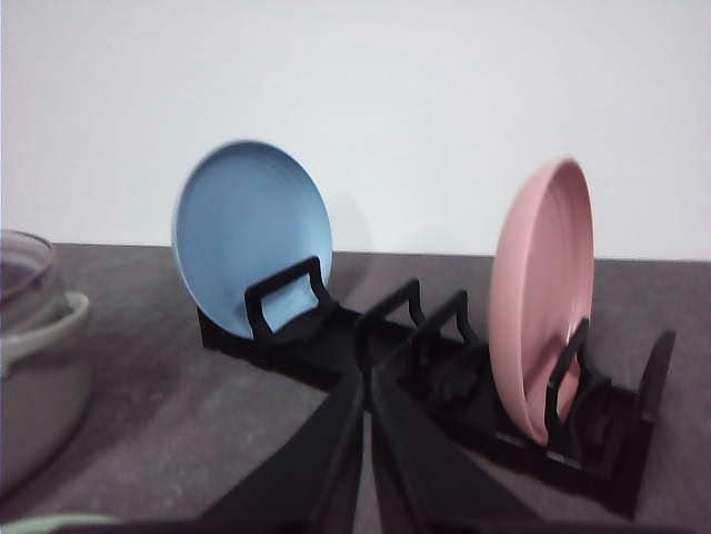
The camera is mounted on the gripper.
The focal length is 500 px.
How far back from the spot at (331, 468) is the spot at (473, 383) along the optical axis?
About 35.2 centimetres
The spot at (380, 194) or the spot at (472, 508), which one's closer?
The spot at (472, 508)
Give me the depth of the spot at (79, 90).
About 76.4 centimetres
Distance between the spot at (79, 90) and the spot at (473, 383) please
About 72.1 centimetres
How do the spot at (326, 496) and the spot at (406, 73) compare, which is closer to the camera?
The spot at (326, 496)
